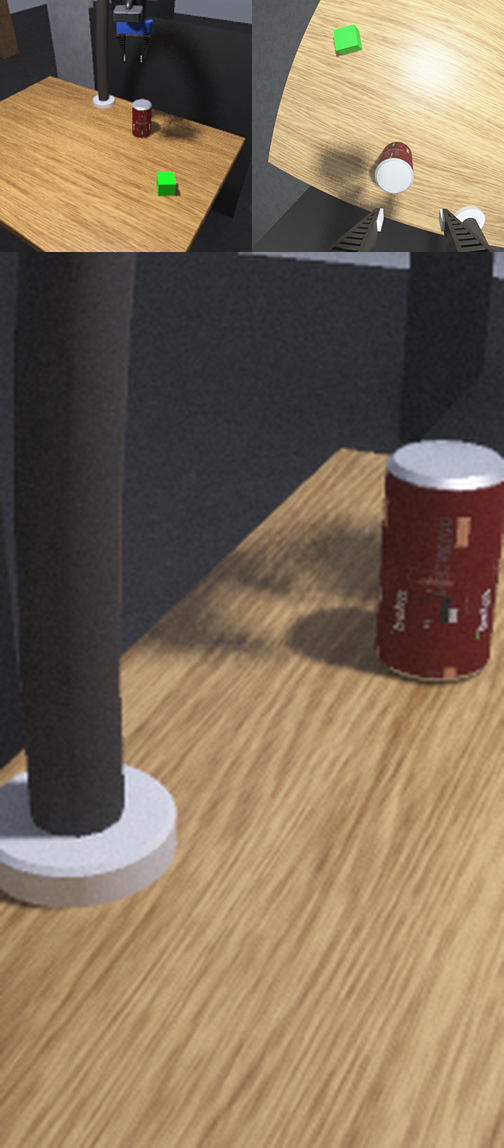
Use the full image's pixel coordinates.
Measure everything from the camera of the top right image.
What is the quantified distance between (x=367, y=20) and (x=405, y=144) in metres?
0.290

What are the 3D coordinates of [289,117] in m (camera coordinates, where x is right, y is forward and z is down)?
(-0.222, 0.467, -0.020)

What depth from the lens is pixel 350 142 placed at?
17.87 inches

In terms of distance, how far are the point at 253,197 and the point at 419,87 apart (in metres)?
1.819

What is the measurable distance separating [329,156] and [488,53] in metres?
0.438

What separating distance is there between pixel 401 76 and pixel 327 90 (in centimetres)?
16.8

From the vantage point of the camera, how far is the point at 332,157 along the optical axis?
467mm

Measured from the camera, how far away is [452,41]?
1.268 ft

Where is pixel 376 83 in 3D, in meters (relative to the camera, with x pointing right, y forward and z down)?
(-0.004, 0.425, -0.090)

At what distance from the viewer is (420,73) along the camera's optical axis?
408 mm

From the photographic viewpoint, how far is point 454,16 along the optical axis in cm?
37.5

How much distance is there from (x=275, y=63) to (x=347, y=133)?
1.182 m

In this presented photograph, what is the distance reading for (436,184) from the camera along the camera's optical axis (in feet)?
1.453

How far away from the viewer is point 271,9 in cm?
123.6

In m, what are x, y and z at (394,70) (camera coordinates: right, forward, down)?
(0.032, 0.415, -0.119)

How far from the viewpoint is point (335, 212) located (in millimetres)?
912

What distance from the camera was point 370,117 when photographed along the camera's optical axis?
438 mm
